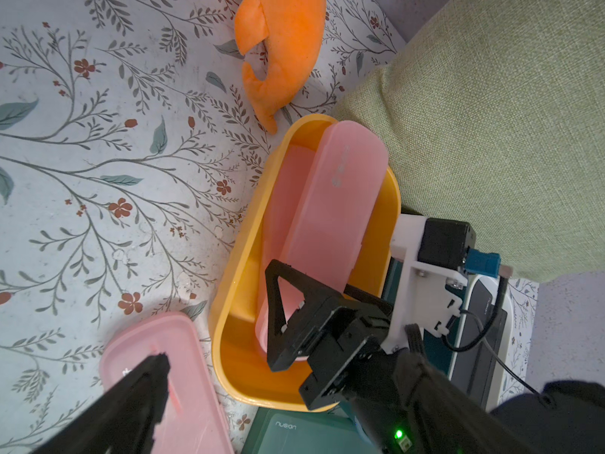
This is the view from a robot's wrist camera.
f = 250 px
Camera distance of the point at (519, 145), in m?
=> Roughly 0.217 metres.
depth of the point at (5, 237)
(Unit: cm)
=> 16.6 centimetres or so.
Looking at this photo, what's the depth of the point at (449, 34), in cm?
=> Roughly 20.9 centimetres from the viewpoint.
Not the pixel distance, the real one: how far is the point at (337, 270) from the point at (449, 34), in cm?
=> Straight line: 20.5 centimetres.
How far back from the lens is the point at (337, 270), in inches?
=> The camera is 9.5 inches from the point at (337, 270).
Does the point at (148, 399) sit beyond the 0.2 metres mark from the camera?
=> No
